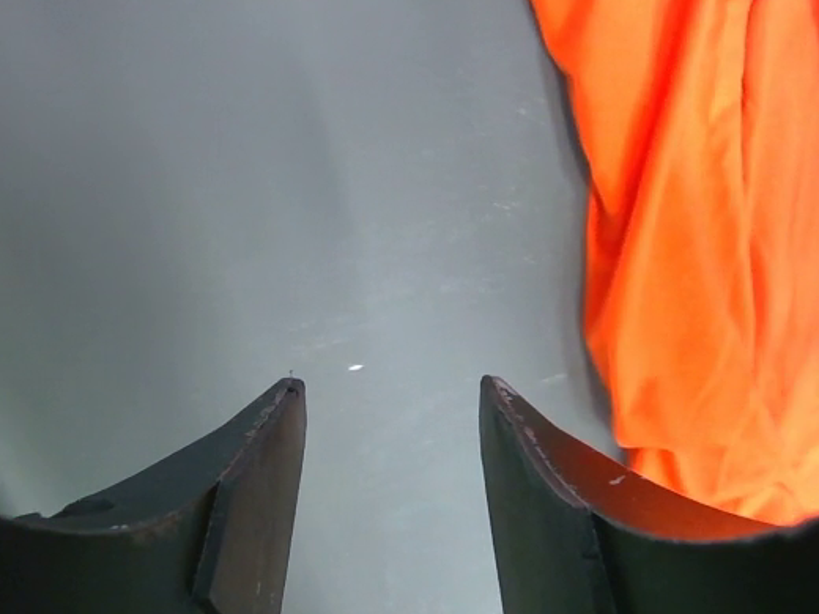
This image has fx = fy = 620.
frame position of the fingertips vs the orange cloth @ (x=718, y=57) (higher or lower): Lower.
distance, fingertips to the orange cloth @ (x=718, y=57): 219 millimetres.
